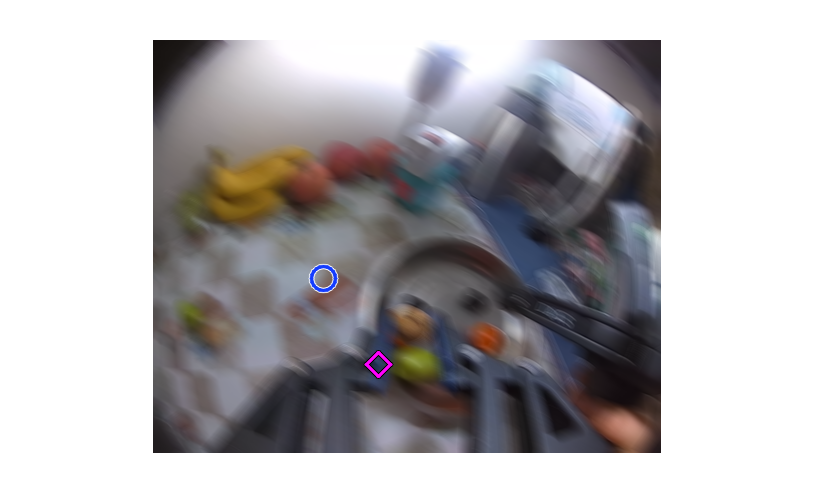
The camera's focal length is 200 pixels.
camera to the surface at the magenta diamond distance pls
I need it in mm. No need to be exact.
71

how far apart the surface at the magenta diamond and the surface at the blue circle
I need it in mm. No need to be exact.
188

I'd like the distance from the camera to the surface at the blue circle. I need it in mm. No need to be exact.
229

